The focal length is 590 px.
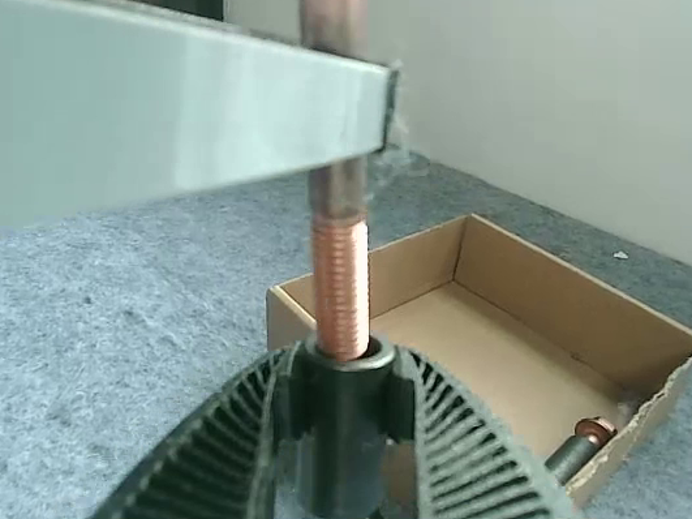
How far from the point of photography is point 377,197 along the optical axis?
49.6 centimetres

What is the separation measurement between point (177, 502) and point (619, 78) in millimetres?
443

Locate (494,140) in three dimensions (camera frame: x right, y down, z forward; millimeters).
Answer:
(133, -107, 518)

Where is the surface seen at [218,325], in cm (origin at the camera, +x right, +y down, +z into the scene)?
(-7.3, 3.8, 34.3)

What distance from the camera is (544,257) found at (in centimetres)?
33.1

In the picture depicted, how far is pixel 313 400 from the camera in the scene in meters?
0.113

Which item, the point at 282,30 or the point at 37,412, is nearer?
the point at 37,412

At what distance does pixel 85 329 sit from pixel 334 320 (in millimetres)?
266

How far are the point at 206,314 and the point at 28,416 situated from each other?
0.102 metres

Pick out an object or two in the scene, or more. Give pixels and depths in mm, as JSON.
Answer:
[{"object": "black sleeve", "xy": [343, 434], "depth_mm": 113}]

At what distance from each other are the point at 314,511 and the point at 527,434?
0.190 m

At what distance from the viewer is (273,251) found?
1.362 feet

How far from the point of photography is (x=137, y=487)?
0.270 ft

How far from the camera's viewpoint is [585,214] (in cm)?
48.1

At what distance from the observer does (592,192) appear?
471mm

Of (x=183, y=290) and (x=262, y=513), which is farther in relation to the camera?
(x=183, y=290)

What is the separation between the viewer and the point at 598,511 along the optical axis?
0.251 m

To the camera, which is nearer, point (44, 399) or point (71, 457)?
point (71, 457)
